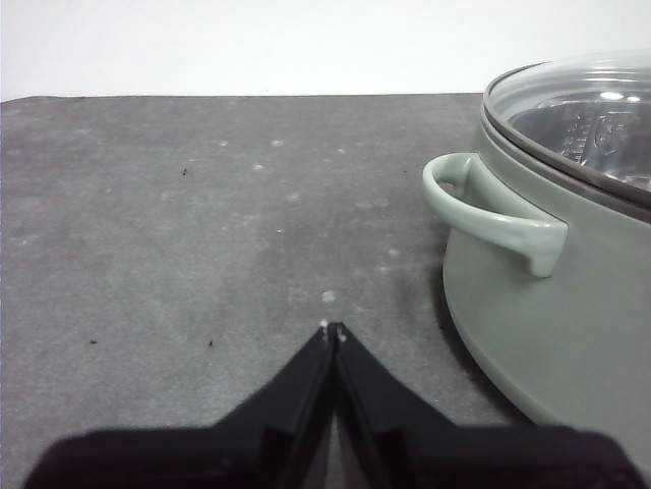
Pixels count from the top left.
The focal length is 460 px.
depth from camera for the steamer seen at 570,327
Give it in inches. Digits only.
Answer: 7.2
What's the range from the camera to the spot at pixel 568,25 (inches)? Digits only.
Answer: 27.5
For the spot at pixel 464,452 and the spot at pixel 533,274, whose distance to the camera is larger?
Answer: spot at pixel 533,274
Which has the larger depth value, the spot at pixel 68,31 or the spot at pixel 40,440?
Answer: spot at pixel 68,31
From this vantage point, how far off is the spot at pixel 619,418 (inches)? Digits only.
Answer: 6.9
